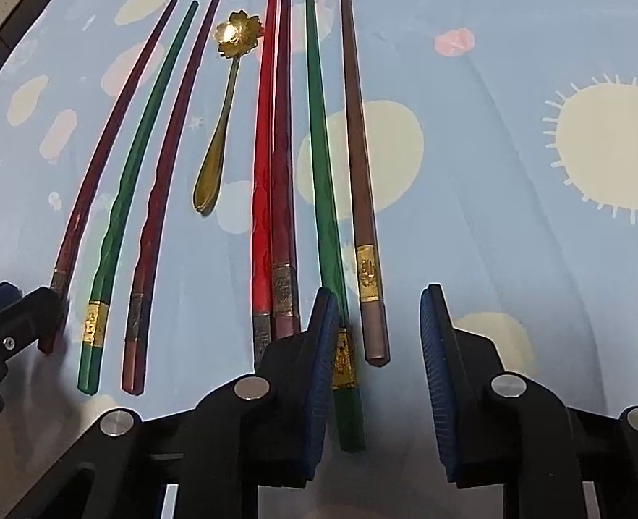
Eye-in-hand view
(1) Tell me the distance from the viewpoint to the surface at (489, 211).
Solution: 0.147 meters.
(2) Is it the surface at (537, 160) or the surface at (565, 322) that's closer to the camera?
Solution: The surface at (565, 322).
(3) What is the direct line distance between the surface at (620, 250) and the surface at (565, 322)?
Solution: 0.033 meters.
(4) Estimate depth: the surface at (55, 319).
Solution: 0.180 meters.
